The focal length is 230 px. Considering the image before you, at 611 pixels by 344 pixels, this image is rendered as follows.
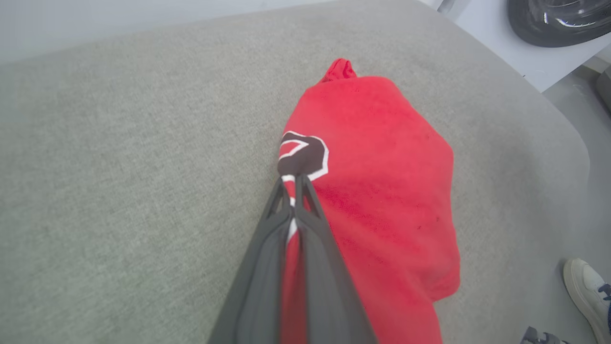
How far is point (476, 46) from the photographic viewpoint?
429 millimetres

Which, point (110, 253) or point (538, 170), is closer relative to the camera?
point (110, 253)

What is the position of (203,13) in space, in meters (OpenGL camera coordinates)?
(-0.203, 0.304, -0.461)

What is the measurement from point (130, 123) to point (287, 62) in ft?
0.573

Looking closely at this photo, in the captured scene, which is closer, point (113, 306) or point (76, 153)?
point (113, 306)

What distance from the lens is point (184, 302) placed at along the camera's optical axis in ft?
0.469

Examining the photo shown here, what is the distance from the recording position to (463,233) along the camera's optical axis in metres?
0.216

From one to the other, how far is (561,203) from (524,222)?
9.0cm

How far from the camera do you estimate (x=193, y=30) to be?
0.933 ft

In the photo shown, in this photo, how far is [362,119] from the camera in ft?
0.607

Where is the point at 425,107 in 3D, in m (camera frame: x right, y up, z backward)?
(0.148, 0.070, -0.284)

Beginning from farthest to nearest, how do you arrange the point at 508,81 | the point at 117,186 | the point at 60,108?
1. the point at 508,81
2. the point at 60,108
3. the point at 117,186

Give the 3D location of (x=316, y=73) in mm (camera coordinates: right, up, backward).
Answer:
(15, 107, -274)

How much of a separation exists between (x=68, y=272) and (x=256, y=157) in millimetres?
144

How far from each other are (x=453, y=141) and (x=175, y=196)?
29.0 cm

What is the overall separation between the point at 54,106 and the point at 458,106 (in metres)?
0.438

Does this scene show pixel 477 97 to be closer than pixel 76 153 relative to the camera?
No

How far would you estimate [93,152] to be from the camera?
17.7cm

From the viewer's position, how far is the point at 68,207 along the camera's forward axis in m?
0.154

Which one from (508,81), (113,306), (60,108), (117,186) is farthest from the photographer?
(508,81)

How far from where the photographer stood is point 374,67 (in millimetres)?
305

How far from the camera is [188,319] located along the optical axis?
139 mm
